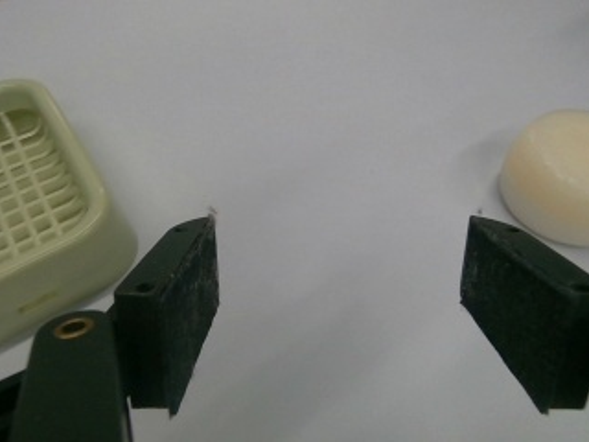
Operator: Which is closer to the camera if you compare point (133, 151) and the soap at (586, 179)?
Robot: soap at (586, 179)
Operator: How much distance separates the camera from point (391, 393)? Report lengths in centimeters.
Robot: 14.7
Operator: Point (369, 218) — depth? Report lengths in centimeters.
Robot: 19.6
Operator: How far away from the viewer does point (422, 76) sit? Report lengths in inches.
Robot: 10.5
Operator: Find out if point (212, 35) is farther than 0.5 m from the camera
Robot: no
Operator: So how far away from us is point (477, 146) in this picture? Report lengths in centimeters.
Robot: 22.7
